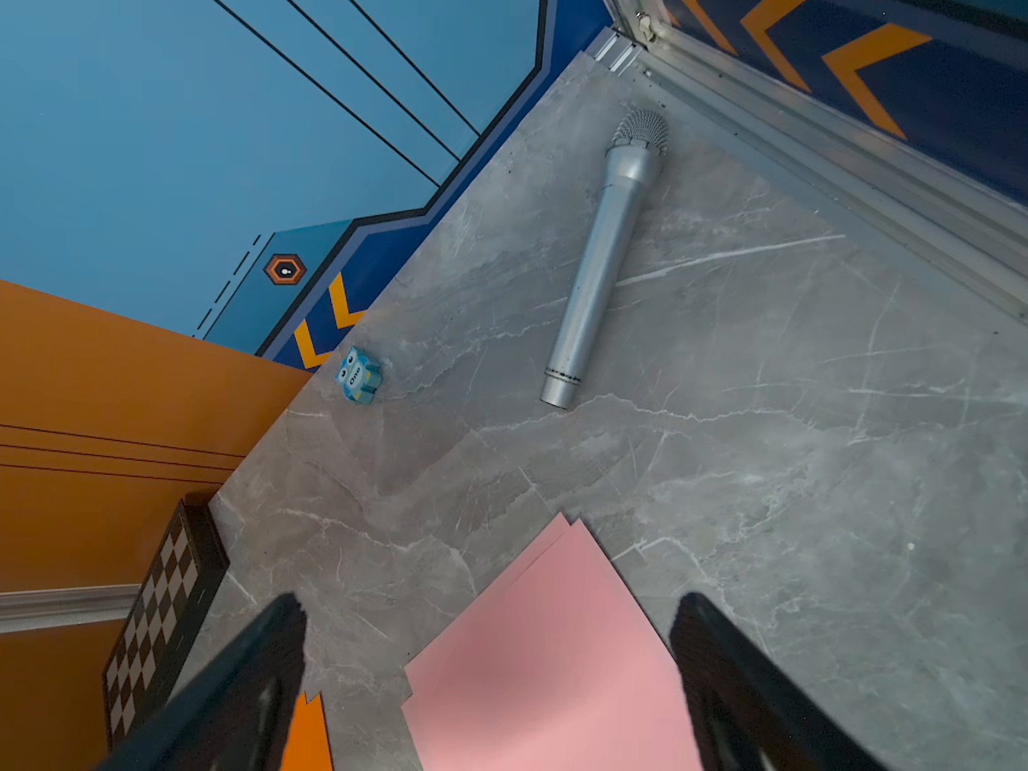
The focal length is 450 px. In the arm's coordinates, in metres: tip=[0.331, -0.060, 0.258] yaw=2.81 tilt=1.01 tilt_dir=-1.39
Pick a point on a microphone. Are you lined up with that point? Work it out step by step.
Microphone: at (604, 264)
Where the gripper would land, going straight down: (737, 573)
Gap right in the image ≈ -0.055 m
Gap up in the image ≈ 0.215 m
Image right, in the arm's axes = (cos(yaw), sin(yaw)) = (cos(2.81), sin(2.81)) = (-0.946, 0.326)
Image up, in the arm's axes = (-sin(yaw), cos(yaw)) = (-0.326, -0.946)
Move = gap right × image right + gap up × image up = -0.055 × (-0.946, 0.326) + 0.215 × (-0.326, -0.946) = (-0.018, -0.221) m
Goal = tip + move = (0.331, -0.060) + (-0.018, -0.221) = (0.313, -0.281) m
Length of the move = √((-0.018)² + (-0.221)²) = 0.222 m
Lined up (within 0.02 m)? 0.222 ≥ 0.02, so no
